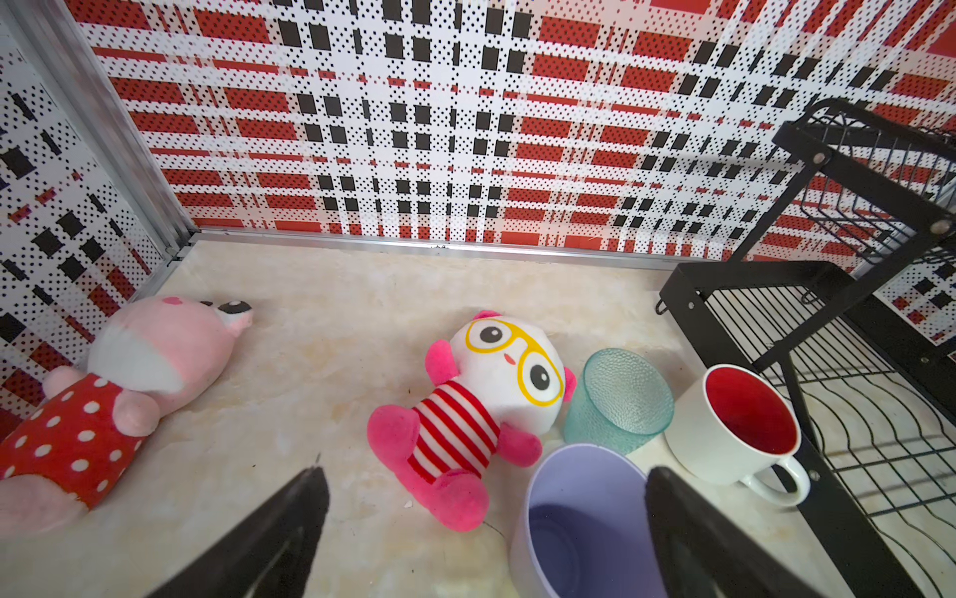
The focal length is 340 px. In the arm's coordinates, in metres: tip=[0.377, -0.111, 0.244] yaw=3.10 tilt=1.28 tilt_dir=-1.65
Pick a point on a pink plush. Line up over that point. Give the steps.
Pink plush: pixel (130, 373)
Going straight down, the gripper lands: below the image
Gap right in the image ≈ -0.264 m
Gap up in the image ≈ 0.118 m
Image right, in the arm's axes = (cos(yaw), sin(yaw)) = (cos(3.10), sin(3.10)) = (-0.999, 0.042)
Image up, in the arm's axes = (-sin(yaw), cos(yaw)) = (-0.042, -0.999)
Move = gap right · image right + gap up · image up = -0.264 · (-0.999, 0.042) + 0.118 · (-0.042, -0.999) = (0.259, -0.129) m
New position = tip + move = (0.377, -0.111) + (0.259, -0.129) = (0.636, -0.240) m
Distance to move = √(0.259² + (-0.129)²) = 0.289 m
Already lined up (within 0.02 m)? 0.289 ≥ 0.02, so no
